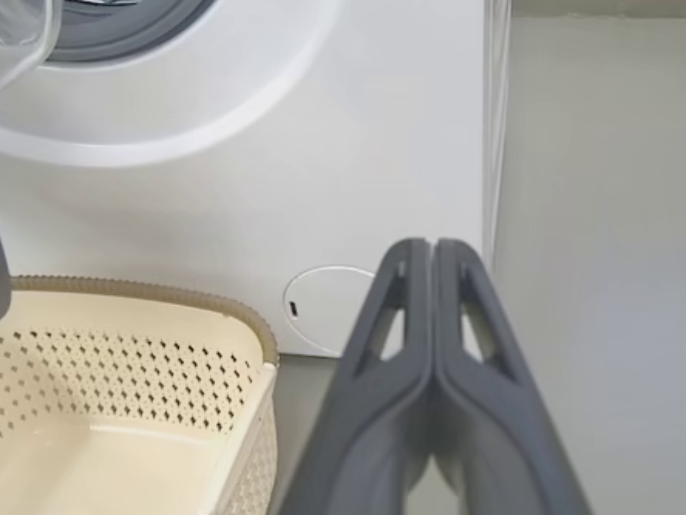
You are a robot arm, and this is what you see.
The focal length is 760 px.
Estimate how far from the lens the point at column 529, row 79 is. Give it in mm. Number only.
1025
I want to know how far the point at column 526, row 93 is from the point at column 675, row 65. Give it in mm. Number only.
237
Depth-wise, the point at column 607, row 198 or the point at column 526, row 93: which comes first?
point at column 607, row 198
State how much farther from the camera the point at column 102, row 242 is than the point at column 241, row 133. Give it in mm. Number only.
98
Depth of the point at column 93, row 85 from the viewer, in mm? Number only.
530
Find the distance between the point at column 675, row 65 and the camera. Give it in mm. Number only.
1028
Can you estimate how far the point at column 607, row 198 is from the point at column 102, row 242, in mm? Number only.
516
